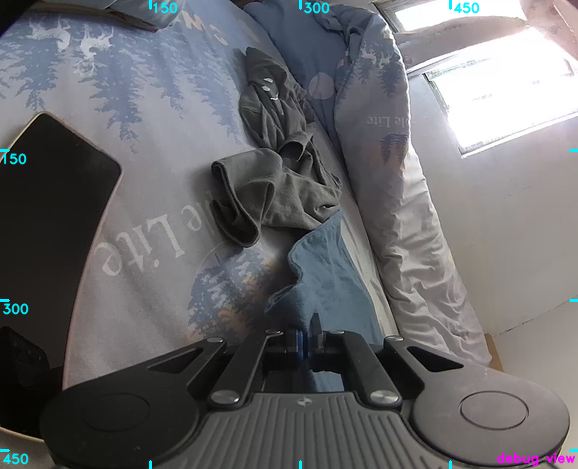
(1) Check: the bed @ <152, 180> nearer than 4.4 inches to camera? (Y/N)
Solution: N
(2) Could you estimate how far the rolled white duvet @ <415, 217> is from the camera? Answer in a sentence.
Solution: The camera sees the rolled white duvet @ <415, 217> at a depth of 31.0 inches.
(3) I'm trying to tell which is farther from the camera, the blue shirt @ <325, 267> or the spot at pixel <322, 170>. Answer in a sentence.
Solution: Of the two, the blue shirt @ <325, 267> and the spot at pixel <322, 170>, the farther is the spot at pixel <322, 170>.
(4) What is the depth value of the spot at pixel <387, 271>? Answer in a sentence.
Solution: The spot at pixel <387, 271> is at a depth of 27.5 inches.
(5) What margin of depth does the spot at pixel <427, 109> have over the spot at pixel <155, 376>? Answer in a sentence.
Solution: Relative to the camera, the spot at pixel <427, 109> is deeper than the spot at pixel <155, 376> by 39.4 inches.
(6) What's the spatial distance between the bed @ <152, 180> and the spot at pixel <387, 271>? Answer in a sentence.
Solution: distance from the bed @ <152, 180> to the spot at pixel <387, 271> is roughly 25.1 inches
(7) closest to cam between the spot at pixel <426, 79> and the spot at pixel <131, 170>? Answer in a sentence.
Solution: Between the spot at pixel <426, 79> and the spot at pixel <131, 170>, the lens is nearest to the spot at pixel <131, 170>.
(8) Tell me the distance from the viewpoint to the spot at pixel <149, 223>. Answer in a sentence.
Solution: The distance from the camera to the spot at pixel <149, 223> is 6.0 inches.
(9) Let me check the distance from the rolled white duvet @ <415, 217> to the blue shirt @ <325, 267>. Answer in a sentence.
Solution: The rolled white duvet @ <415, 217> and the blue shirt @ <325, 267> are 22.6 inches apart.
